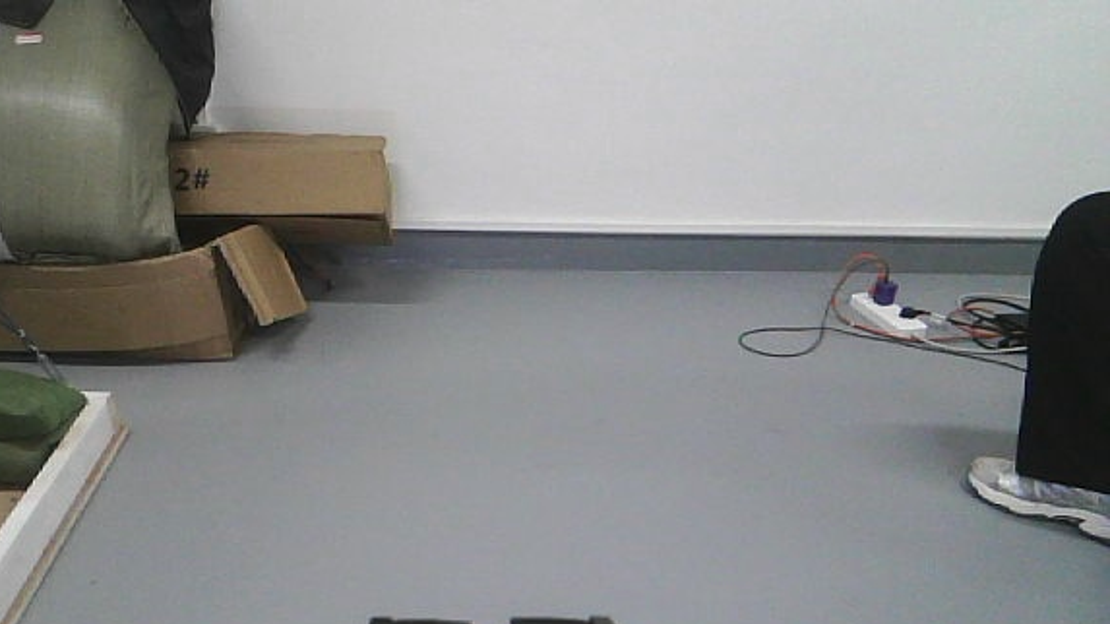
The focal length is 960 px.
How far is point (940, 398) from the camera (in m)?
2.056
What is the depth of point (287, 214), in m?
2.209
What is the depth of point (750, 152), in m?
2.461
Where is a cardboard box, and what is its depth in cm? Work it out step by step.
Location: (320, 188)
Opposite edges: (279, 134), (279, 239)
Apparent size = 239 - 134 = 105 px
Physical size ~ 25.5 cm
Distance from the camera = focal length * physical size / apparent size = 960 * 25.5 / 105 = 233.1 cm
